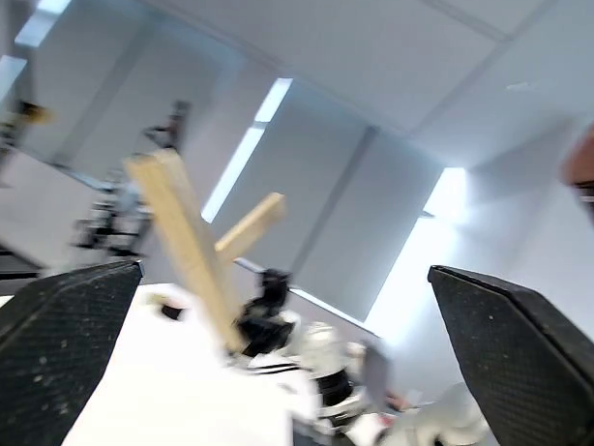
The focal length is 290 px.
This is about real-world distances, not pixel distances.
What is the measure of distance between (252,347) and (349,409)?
196 mm

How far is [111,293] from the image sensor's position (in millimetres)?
78

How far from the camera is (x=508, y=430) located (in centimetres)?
5.9

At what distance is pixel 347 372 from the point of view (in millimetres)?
451

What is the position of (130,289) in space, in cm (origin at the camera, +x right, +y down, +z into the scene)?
(-5.1, 2.0, 8.8)

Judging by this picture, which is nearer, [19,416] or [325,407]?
[19,416]

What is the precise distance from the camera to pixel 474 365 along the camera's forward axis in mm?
73

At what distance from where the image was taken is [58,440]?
0.182 feet

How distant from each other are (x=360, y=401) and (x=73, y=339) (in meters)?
0.491

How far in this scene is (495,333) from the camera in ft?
0.215

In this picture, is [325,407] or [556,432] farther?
[325,407]

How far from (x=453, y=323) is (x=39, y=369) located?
0.098 meters

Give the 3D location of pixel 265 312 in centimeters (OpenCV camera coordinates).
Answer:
(-4.5, 12.8, 40.9)

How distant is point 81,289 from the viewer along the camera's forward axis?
6.6 cm

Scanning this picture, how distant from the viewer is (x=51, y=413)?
54mm

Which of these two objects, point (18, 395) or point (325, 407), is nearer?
point (18, 395)

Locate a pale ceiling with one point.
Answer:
(371, 51)
